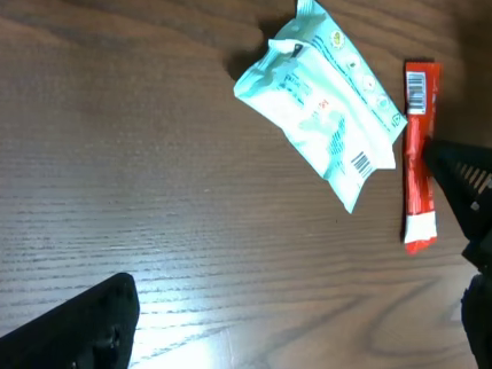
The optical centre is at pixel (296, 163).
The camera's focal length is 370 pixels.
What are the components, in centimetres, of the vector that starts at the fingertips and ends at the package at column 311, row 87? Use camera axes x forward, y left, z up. (13.3, -1.0, 8.0)
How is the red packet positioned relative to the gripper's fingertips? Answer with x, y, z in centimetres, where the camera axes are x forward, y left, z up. (20.3, -10.0, 10.7)
